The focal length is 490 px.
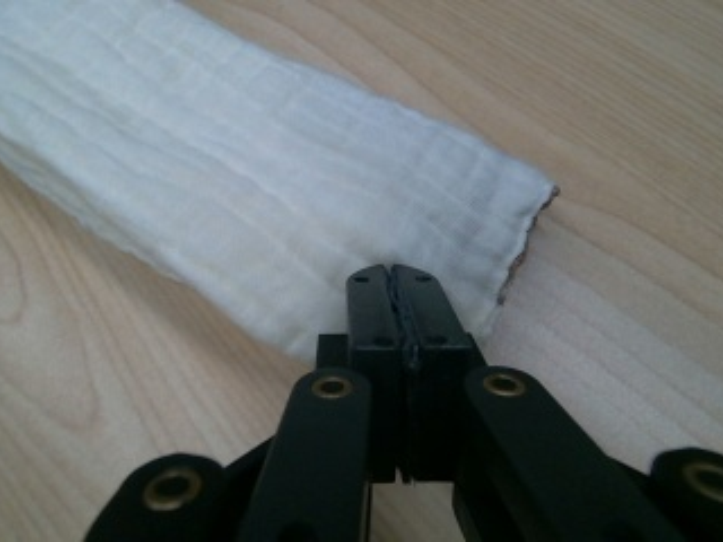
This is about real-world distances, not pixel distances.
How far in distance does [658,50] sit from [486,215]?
9.8cm

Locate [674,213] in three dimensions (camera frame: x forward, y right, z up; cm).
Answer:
(12.8, 8.1, 1.5)

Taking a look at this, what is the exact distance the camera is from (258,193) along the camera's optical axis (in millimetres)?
112

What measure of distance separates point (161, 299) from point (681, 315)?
4.96 inches

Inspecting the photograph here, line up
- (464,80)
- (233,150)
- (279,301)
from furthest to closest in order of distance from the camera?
(464,80) > (233,150) > (279,301)

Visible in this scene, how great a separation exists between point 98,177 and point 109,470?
0.222 feet

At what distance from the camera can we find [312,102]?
123 mm

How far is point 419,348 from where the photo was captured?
75 mm

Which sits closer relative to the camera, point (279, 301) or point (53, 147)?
point (279, 301)

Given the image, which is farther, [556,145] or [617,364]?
[556,145]

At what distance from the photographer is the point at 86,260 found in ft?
0.417

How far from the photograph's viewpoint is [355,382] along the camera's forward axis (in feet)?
0.229

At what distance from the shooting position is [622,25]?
156mm

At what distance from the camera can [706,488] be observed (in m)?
0.055

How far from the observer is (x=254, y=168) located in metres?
0.116

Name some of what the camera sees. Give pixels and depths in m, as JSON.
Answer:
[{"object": "cloth", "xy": [208, 170], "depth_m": 0.116}]

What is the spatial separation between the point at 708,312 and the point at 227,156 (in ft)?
0.395

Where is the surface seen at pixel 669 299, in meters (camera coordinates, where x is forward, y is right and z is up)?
(0.119, 0.074, -0.007)
